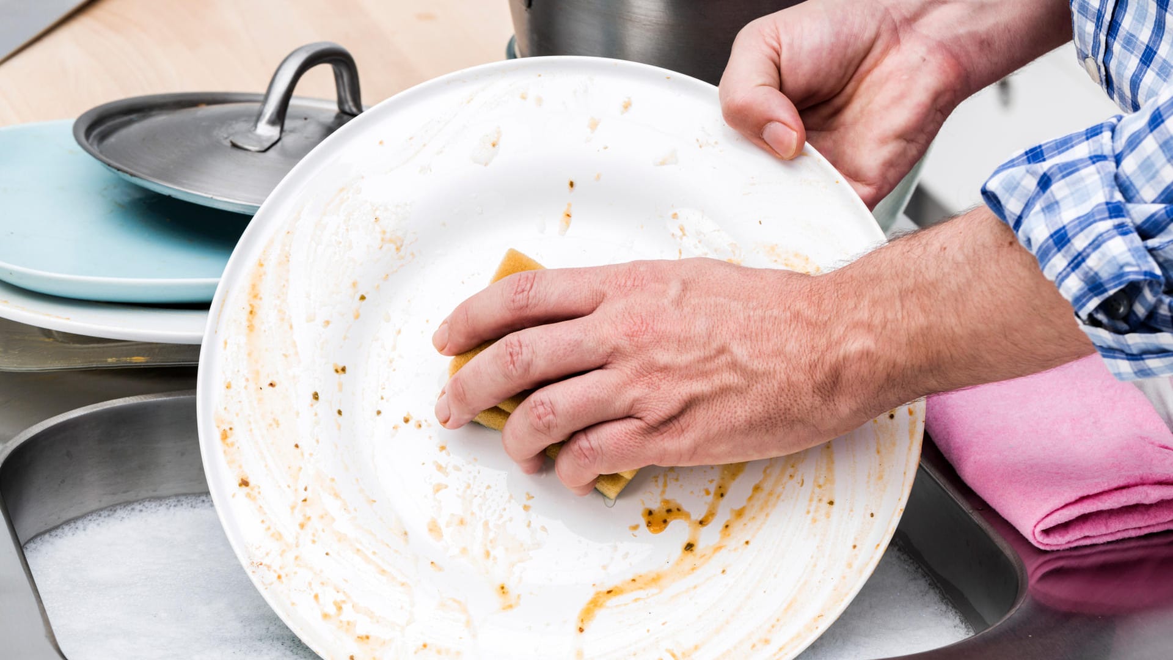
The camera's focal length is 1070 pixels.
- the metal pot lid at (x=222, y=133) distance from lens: 55 centimetres
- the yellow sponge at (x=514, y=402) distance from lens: 44 centimetres
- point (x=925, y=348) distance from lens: 39 centimetres
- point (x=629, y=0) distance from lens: 50 centimetres
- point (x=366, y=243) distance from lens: 46 centimetres
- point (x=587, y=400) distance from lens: 42 centimetres
